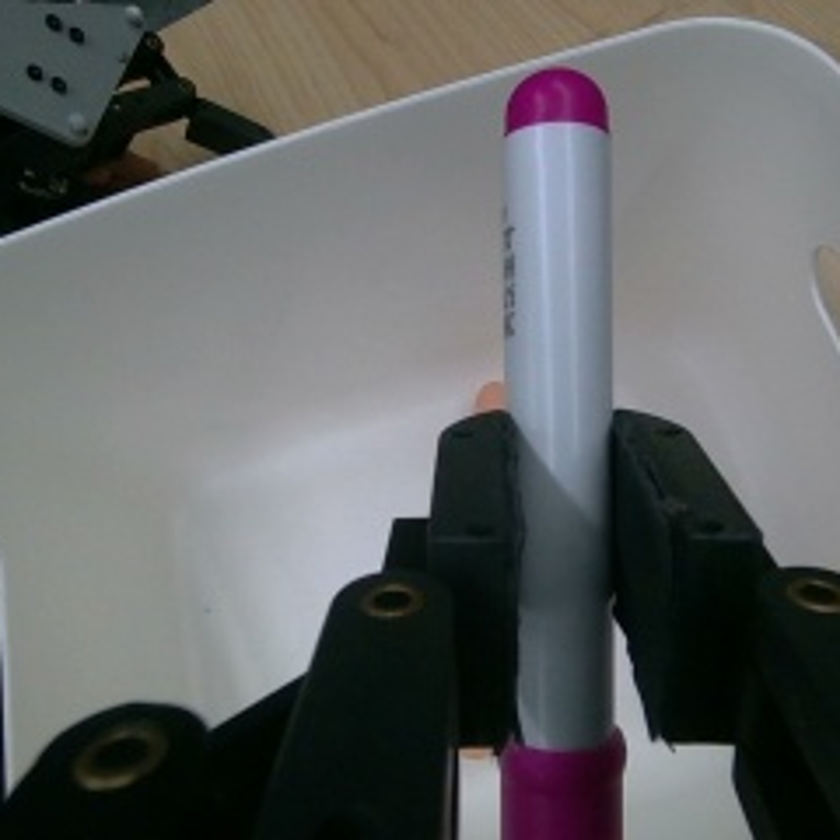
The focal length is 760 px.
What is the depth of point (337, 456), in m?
0.302
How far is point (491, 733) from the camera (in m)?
0.075
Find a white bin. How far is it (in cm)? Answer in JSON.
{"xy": [155, 393], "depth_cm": 25.7}
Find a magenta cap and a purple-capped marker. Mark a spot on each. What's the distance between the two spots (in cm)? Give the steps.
Magenta cap: pixel (561, 782), depth ≈ 9.3 cm
Purple-capped marker: pixel (554, 236), depth ≈ 9.2 cm
Difference in the image plane ≈ 6.6 cm
Depth difference = 9.3 - 9.2 = 0.1 cm
Total distance = √(difference in the image plane² + depth difference²) = √(6.6² + 0.1²) = 6.6 cm
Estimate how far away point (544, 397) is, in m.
0.093
